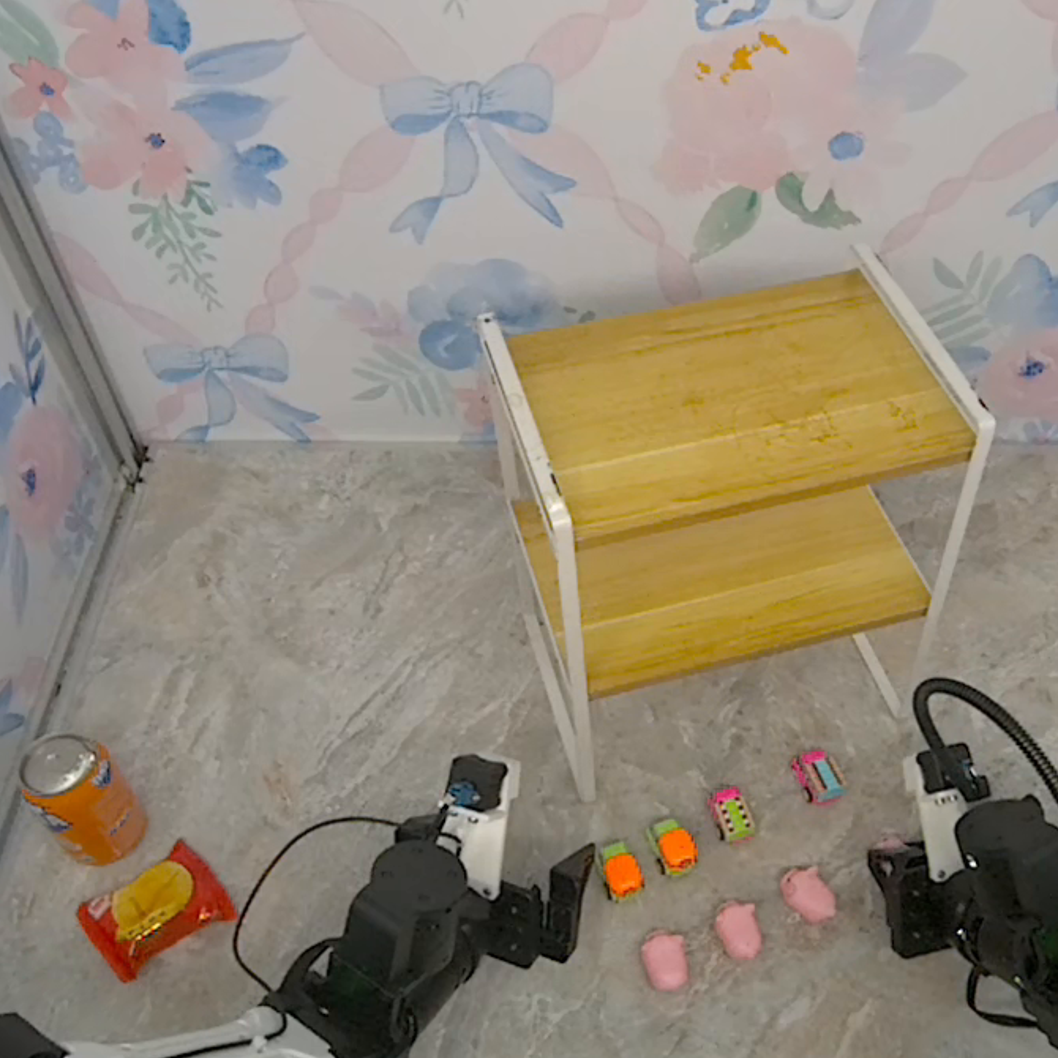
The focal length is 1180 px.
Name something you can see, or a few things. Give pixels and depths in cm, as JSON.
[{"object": "wooden two-tier white-frame shelf", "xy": [694, 487], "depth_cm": 74.8}]
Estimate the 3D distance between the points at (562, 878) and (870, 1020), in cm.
26.5
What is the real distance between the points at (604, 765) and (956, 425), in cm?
41.2
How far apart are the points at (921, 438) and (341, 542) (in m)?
0.61
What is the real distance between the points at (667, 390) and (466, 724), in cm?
37.6
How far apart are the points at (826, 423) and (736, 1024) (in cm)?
44.2
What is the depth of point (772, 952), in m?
0.90
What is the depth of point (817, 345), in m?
0.84
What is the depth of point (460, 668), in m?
1.06
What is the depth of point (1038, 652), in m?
1.07
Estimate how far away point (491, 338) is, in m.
0.80
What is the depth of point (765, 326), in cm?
84.5
